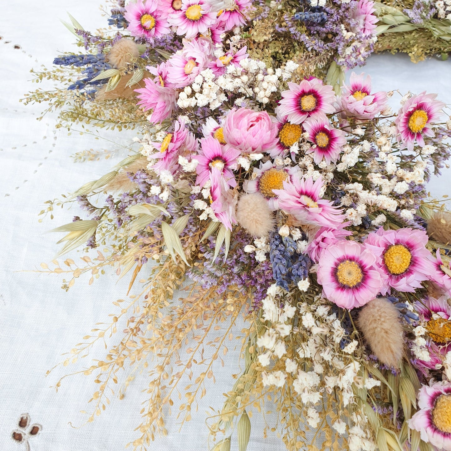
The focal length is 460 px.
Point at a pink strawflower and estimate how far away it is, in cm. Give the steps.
Position in the image: (402, 258)
Edges: (382, 227), (420, 286)
Apparent span = √((420 − 382)² + (286 − 227)²) = 70 px
Real span ≈ 4.6 cm
Distance from the camera = focal length × real span / apparent span = 460 × 4.6 / 70 = 30.2 cm
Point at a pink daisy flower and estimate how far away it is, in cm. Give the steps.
Position in the image: (308, 203)
Edges: (274, 189), (341, 223)
Apparent span = √((341 − 274)² + (223 − 189)²) = 75 px
Real span ≈ 4.6 cm
Distance from the camera = focal length × real span / apparent span = 460 × 4.6 / 75 = 28.2 cm
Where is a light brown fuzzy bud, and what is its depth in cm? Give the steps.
Position in the image: (383, 331)
Edges: (373, 299), (394, 367)
Apparent span = √((394 − 373)² + (367 − 299)²) = 71 px
Real span ≈ 4.3 cm
Distance from the camera = focal length × real span / apparent span = 460 × 4.3 / 71 = 27.9 cm
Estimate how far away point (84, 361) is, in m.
0.369
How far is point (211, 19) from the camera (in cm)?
36.8
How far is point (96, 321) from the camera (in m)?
0.385
